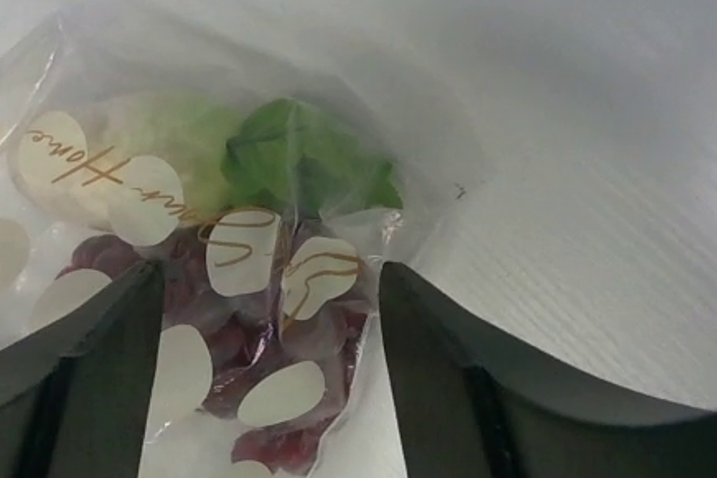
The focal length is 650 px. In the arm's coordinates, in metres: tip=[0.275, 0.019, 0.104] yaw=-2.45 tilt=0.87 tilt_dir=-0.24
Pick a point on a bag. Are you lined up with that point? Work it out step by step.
Bag: pixel (132, 134)
Where the gripper would land if lowered straight down: (428, 203)
Offset right in the image ~ -0.088 m
Offset up in the image ~ 0.024 m
Image right, in the arm's axes = (cos(yaw), sin(yaw)) = (cos(-2.45), sin(-2.45)) = (-0.770, -0.638)
Image up, in the arm's axes = (-sin(yaw), cos(yaw)) = (0.638, -0.770)
Move = offset right * image right + offset up * image up = -0.088 * (-0.770, -0.638) + 0.024 * (0.638, -0.770) = (0.083, 0.038) m
New position = tip + move = (0.275, 0.019) + (0.083, 0.038) = (0.358, 0.057) m
Distance to move = sqrt(0.083**2 + 0.038**2) = 0.091 m
Lined up (within 0.02 m)? 0.091 >= 0.02, so no
